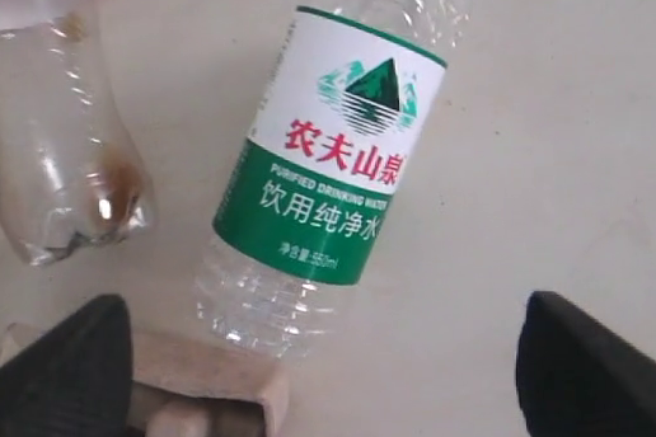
1. Would choosing the red-label bottle at pixel (43,97) be an error if the request was for whichever of the red-label bottle at pixel (43,97) and the green-label bottle at pixel (338,147) is further right in the image?
(1) yes (2) no
(1)
2. Coming at the red-label bottle at pixel (43,97) from the side opposite the green-label bottle at pixel (338,147): is that the right or left in the camera image?
(1) right (2) left
(2)
